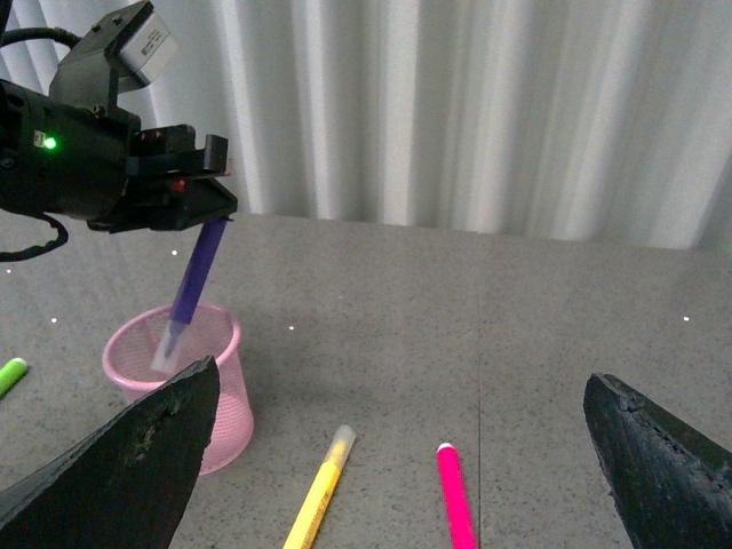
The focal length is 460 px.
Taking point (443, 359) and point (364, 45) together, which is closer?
point (443, 359)

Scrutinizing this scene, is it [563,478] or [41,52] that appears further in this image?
[41,52]

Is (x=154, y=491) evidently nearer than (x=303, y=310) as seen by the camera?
Yes

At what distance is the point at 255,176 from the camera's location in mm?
702

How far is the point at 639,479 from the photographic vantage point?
0.268 feet

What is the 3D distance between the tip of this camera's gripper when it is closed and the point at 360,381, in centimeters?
31.5

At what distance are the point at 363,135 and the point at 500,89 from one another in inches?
7.93

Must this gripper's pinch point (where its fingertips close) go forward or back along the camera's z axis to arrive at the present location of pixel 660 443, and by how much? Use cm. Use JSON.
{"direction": "back", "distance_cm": 2.4}

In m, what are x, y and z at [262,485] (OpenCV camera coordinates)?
(-0.073, 0.145, 0.320)

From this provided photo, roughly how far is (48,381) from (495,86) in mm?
589

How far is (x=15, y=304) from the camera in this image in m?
0.512

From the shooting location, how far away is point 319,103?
24.88 inches

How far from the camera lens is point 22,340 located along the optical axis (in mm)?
459

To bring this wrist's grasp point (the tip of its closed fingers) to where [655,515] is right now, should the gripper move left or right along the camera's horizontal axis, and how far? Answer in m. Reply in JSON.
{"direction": "right", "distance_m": 0.042}

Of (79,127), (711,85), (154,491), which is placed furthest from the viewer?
(711,85)

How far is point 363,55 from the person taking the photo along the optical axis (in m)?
0.612

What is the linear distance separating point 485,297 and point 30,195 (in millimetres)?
429

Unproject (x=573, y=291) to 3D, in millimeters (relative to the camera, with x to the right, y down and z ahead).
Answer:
(243, 13, 532)

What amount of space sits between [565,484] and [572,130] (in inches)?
17.89

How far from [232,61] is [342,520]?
23.13 inches

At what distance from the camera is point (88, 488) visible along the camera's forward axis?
0.209ft

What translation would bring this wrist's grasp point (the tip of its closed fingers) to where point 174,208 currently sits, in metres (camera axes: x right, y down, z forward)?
(-0.113, -0.062, 0.149)

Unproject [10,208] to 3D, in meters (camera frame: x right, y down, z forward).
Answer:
(-0.172, -0.034, 0.218)

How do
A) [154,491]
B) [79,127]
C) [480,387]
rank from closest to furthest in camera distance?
1. [154,491]
2. [79,127]
3. [480,387]

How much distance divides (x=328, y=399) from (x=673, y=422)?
0.330m

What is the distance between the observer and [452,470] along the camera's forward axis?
1.037 ft

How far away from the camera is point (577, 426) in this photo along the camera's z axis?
1.193ft
